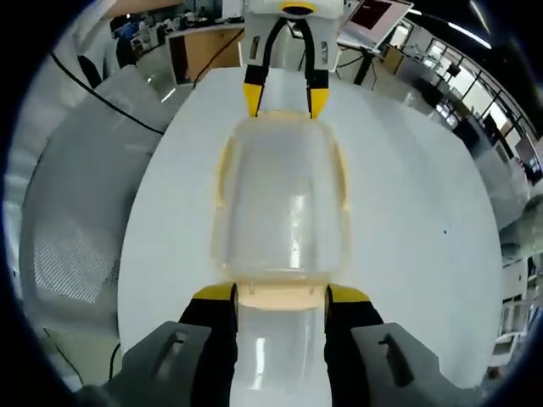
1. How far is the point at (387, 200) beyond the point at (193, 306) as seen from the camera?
~7.8 inches.
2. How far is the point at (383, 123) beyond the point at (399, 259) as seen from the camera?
~5.8 inches.
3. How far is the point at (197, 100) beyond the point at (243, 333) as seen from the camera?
~6.4 inches.
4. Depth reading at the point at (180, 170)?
~10.0 inches.
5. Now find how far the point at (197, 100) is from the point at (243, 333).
~17.9 inches.
